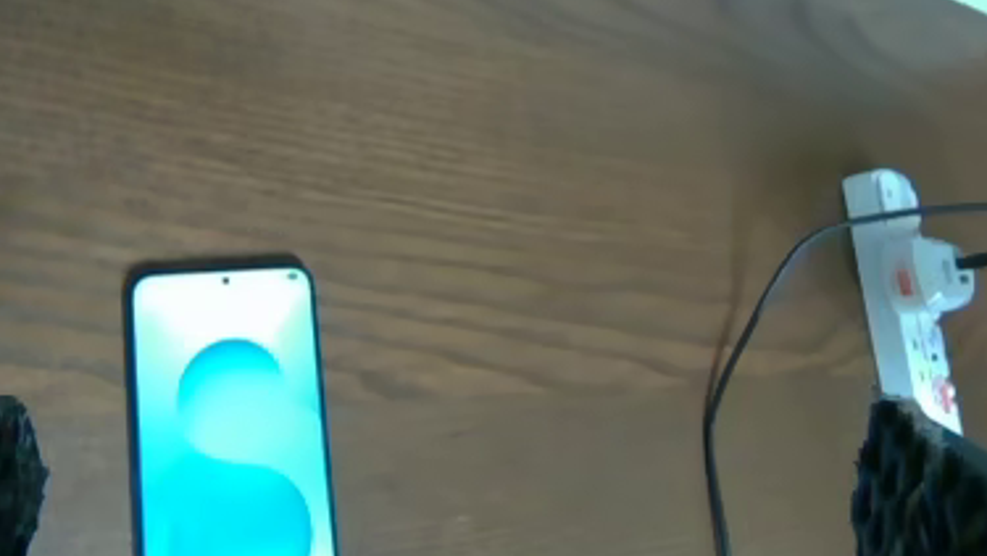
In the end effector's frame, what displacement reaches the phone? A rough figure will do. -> 3 in to the left, 7 in down, 6 in forward
